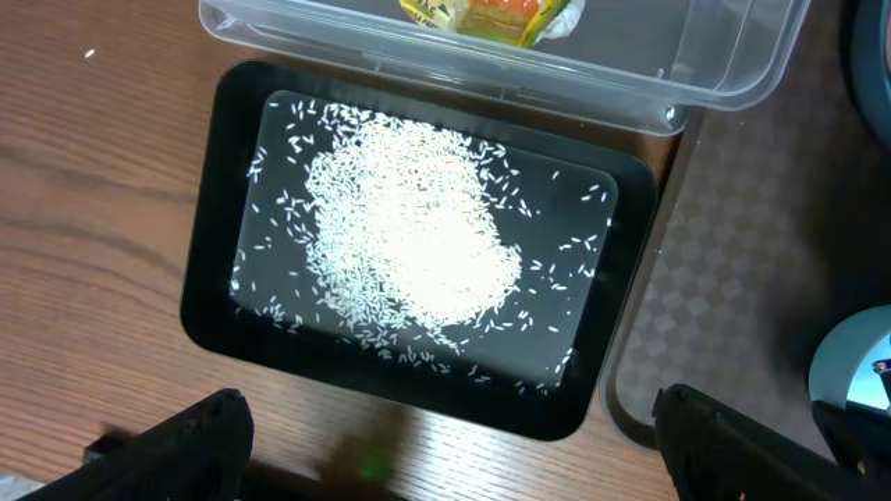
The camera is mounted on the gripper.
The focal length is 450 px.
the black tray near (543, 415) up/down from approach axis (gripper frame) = 167 mm down.
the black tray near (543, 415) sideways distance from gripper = 66 mm to the right.
